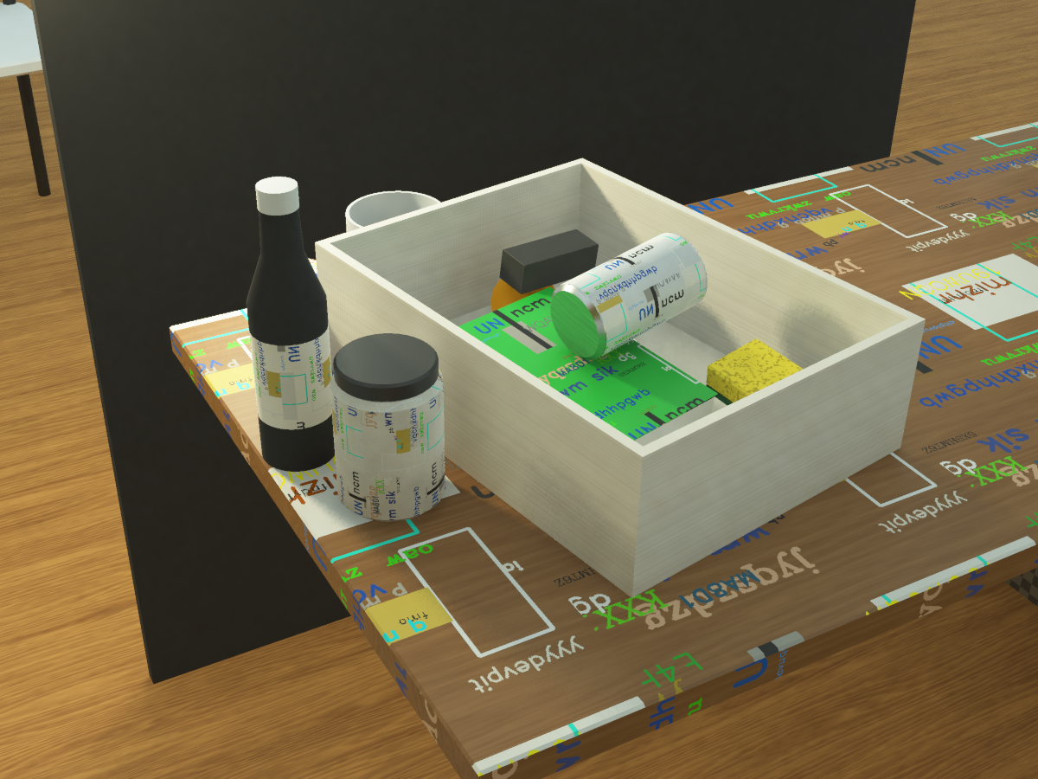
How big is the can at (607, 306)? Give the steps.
Actual span ≈ 13.3 cm
Edges: (557, 332), (702, 259)
Apparent span = sqrt((702 - 557)^2 + (332 - 259)^2) = 162 px
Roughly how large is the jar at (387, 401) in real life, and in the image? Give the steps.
Actual span ≈ 13.9 cm
Edges: (386, 333), (389, 521)
Apparent span = sqrt((389 - 386)^2 + (521 - 333)^2) = 188 px
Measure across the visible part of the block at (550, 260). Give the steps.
Actual span ≈ 9.3 cm
Edges: (500, 275), (598, 247)
Apparent span = sqrt((598 - 500)^2 + (275 - 247)^2) = 102 px
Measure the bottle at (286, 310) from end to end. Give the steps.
Actual span ≈ 23.6 cm
Edges: (277, 176), (298, 471)
Apparent span = sqrt((298 - 277)^2 + (471 - 176)^2) = 296 px
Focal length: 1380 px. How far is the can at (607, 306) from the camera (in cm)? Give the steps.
Depth = focal length * actual span / apparent span = 1380 * 13.3 / 162 = 113.3 cm
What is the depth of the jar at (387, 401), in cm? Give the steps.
Depth = focal length * actual span / apparent span = 1380 * 13.9 / 188 = 102.0 cm
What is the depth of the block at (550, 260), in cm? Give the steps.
Depth = focal length * actual span / apparent span = 1380 * 9.3 / 102 = 125.8 cm
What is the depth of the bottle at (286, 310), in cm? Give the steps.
Depth = focal length * actual span / apparent span = 1380 * 23.6 / 296 = 110.0 cm
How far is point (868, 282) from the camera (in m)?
1.371
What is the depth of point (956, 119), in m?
3.799
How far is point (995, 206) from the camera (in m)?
1.530
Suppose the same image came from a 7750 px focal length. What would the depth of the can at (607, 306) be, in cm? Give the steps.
Depth = focal length * actual span / apparent span = 7750 * 13.3 / 162 = 636.3 cm
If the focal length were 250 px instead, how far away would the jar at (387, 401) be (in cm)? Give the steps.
Depth = focal length * actual span / apparent span = 250 * 13.9 / 188 = 18.5 cm
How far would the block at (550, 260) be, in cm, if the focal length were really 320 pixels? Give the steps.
Depth = focal length * actual span / apparent span = 320 * 9.3 / 102 = 29.2 cm
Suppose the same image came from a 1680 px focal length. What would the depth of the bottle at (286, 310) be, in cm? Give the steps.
Depth = focal length * actual span / apparent span = 1680 * 23.6 / 296 = 133.9 cm
